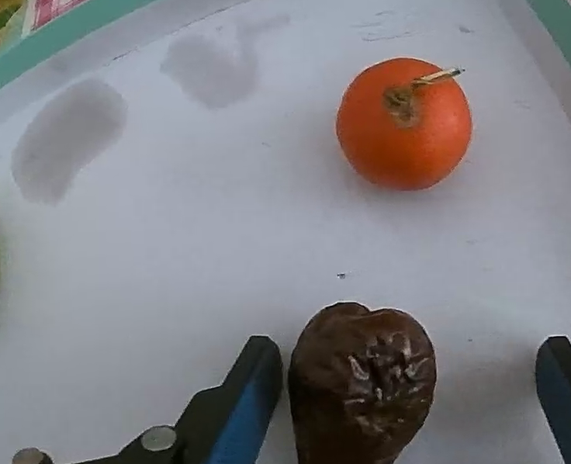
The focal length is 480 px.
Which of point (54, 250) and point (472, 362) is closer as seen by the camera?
point (472, 362)

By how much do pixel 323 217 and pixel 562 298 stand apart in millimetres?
72

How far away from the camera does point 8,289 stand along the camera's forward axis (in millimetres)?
161

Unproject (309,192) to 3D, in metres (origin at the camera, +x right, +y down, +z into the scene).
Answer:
(0.007, -0.012, 0.141)

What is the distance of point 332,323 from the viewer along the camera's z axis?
0.10 m

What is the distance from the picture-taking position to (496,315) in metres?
0.12

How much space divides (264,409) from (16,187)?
0.452ft

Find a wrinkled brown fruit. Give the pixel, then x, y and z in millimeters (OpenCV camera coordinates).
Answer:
(359, 424), at (14, 41, 94)

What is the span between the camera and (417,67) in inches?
4.46

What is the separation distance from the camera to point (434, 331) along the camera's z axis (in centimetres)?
12.1

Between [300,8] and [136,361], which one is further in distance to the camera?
[300,8]

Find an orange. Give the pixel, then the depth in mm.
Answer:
[404, 124], 109 mm

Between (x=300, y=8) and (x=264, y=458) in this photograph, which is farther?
(x=300, y=8)

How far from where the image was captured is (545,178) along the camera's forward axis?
4.90 inches

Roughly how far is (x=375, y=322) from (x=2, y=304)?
144mm

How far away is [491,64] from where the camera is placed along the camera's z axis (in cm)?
13.9

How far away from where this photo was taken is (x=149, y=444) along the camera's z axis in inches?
3.16

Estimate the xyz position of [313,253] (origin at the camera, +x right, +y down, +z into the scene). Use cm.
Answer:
(0.8, 0.6, 13.5)

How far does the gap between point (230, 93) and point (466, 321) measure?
106 millimetres
